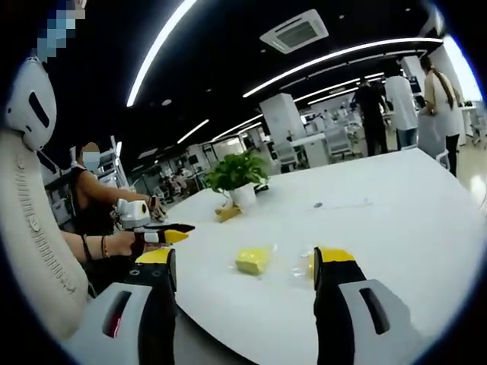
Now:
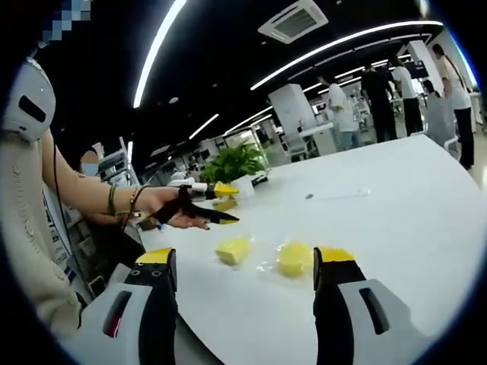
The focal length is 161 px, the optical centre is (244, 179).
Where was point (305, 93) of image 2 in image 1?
[296, 103]
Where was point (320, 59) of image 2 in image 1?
[314, 71]
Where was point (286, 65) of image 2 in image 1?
[281, 74]
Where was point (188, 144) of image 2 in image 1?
[175, 148]
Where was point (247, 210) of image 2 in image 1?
[253, 218]
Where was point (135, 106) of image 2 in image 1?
[128, 104]
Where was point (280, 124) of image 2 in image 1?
[269, 133]
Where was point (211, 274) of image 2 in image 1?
[232, 285]
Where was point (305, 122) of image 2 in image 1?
[295, 132]
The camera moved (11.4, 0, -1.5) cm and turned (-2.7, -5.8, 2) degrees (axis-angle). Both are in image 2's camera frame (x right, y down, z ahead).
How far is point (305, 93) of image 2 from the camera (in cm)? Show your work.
Match in image 1: (296, 103)
Lens distortion: too large to triangulate
Depth ≈ 521.8 cm
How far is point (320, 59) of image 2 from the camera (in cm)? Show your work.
Match in image 1: (314, 71)
Lens distortion: too large to triangulate
Depth ≈ 359.1 cm
